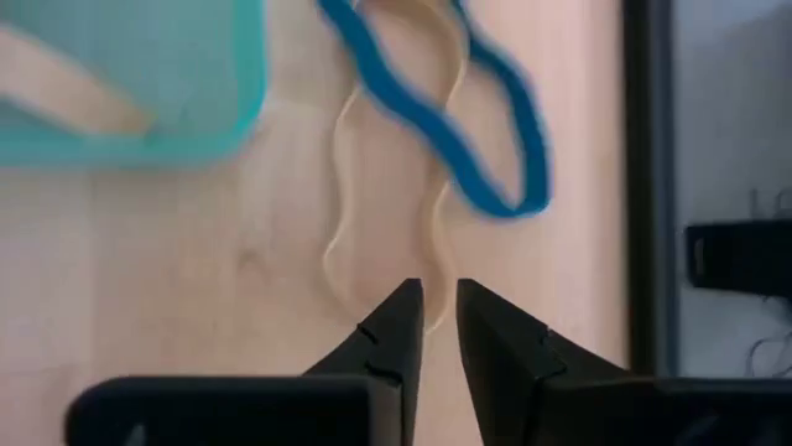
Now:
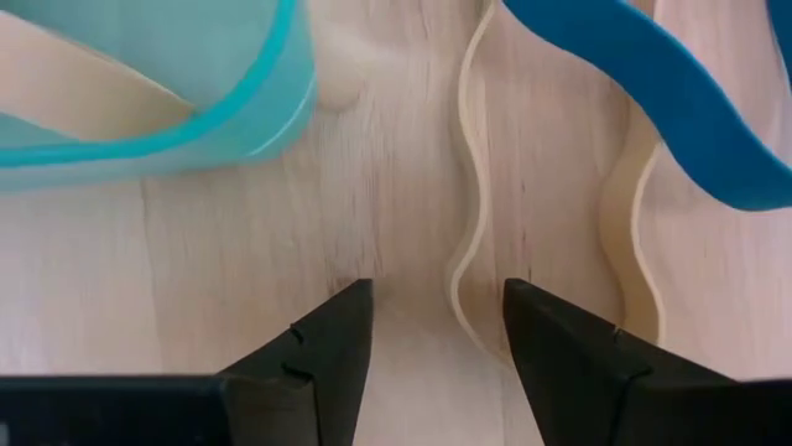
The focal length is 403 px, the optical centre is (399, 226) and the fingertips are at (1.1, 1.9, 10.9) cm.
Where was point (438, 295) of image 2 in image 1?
[314, 262]
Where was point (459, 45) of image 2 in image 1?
[337, 106]
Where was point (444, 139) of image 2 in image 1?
[324, 164]
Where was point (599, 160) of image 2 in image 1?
[421, 190]
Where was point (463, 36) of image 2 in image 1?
[339, 100]
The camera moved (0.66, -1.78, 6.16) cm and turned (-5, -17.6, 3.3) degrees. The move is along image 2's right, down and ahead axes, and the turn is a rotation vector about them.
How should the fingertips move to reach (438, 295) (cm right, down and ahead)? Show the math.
Same point in image 1: (314, 262)
Lens distortion: small
Corrected for the turn = (314, 262) rotated by (5, 17.6, -3.3) degrees = (440, 227)
Disparity in y = 227 - 295 = -68 px
Pixels from centre = 227 - 226 = 1 px
Depth = (focal length * move down - pixels from centre * move ahead) / disparity = (403 * (-1.78) - 1 * 6.16) / (-68) = (-717.34 - 6.16) / (-68) = -723.5 / (-68) = 10.6 cm
Right of the camera = (x - centre x) * depth / focal length = (438 - 399) * 10.6 / 403 = 1.0 cm
Down from the camera = (y - centre y) * depth / focal length = (295 - 226) * 10.6 / 403 = 1.8 cm
Offset = (right, down, depth) - fingertips = (1.0, 1.8, 10.6) - (1.1, 1.9, 10.9) = (-0.1, -0.1, -0.3) cm
If I closed now, would that point be between the fingertips? yes
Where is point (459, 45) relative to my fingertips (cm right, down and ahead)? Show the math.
Same point in image 1: (337, 106)
Lens distortion: small
Corrected for the turn = (337, 106) rotated by (5, 17.6, -3.3) degrees = (454, 67)
Disparity in y = 67 - 45 = 22 px
Pixels from centre = 67 - 226 = -159 px
Depth = (focal length * move down - pixels from centre * move ahead) / disparity = (403 * (-1.78) - (-159) * 6.16) / 22 = (-717.34 - (-979.44)) / 22 = 262.1 / 22 = 11.9 cm
Right of the camera = (x - centre x) * depth / focal length = (459 - 399) * 11.9 / 403 = 1.8 cm
Down from the camera = (y - centre y) * depth / focal length = (45 - 226) * 11.9 / 403 = -5.3 cm
Offset = (right, down, depth) - fingertips = (1.8, -5.3, 11.9) - (1.1, 1.9, 10.9) = (0.7, -7.2, 1.0) cm
If I closed now, would that point be between the fingertips? no
